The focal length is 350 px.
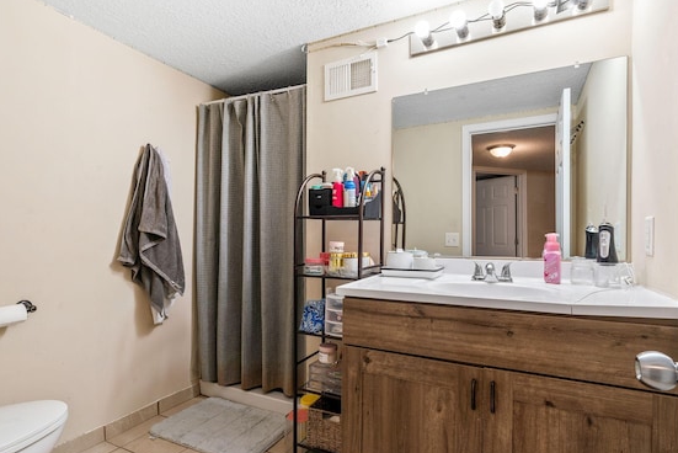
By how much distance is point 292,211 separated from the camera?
2.25 metres

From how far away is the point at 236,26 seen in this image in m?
1.94

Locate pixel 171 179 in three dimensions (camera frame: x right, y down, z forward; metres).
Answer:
(-1.12, -0.32, 2.39)

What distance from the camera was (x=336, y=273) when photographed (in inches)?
69.1

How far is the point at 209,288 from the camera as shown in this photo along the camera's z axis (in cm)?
249

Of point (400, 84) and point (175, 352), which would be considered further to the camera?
point (175, 352)

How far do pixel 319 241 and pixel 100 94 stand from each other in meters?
1.48

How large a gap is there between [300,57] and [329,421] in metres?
2.14

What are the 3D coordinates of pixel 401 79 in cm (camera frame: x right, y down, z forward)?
(34, -78, 186)

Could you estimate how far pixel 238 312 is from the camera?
8.05 ft

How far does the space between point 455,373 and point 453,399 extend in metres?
0.08

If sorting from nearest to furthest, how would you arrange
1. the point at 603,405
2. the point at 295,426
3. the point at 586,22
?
the point at 603,405 < the point at 586,22 < the point at 295,426

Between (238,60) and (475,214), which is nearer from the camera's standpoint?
(475,214)

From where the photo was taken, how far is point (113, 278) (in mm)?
2076

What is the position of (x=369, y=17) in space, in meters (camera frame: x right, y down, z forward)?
(0.17, -1.11, 1.87)

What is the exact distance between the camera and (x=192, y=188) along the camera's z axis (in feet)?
8.38

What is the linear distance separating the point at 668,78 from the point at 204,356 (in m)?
2.77

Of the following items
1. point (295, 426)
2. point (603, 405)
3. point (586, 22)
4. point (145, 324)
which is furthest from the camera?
point (145, 324)

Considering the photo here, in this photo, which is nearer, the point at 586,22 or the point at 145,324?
the point at 586,22

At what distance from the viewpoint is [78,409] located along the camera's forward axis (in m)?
1.88

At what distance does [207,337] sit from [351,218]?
1.47 meters

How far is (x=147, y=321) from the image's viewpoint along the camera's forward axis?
2.25 meters

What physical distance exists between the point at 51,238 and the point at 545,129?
2.44 metres
